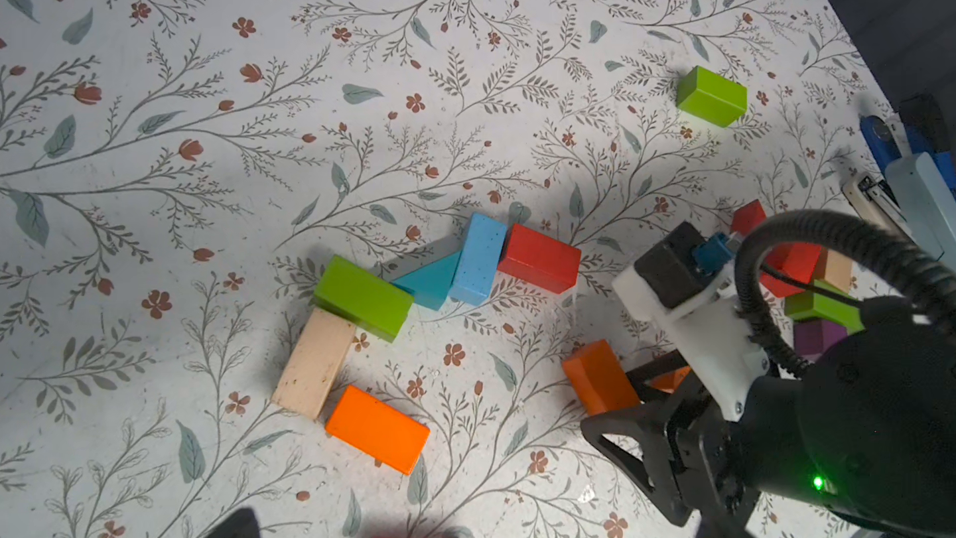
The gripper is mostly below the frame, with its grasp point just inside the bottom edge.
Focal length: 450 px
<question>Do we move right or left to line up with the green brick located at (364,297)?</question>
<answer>left</answer>
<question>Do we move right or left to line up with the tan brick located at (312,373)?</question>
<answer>left</answer>
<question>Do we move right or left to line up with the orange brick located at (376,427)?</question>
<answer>left</answer>
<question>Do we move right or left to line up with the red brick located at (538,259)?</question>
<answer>right</answer>
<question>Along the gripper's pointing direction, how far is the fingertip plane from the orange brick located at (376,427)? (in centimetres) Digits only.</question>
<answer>14.2</answer>
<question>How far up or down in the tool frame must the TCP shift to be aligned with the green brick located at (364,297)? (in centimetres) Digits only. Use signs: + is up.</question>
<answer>-5.5</answer>
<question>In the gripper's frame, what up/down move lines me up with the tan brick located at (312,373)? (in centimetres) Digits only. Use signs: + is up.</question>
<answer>-8.4</answer>
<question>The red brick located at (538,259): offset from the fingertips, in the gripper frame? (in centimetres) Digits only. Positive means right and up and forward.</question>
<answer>4.7, -5.3, 24.2</answer>
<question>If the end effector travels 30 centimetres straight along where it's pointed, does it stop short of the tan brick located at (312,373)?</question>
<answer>no</answer>
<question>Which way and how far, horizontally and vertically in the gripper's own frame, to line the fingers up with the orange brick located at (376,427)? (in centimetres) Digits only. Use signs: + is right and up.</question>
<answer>-6.1, -11.3</answer>
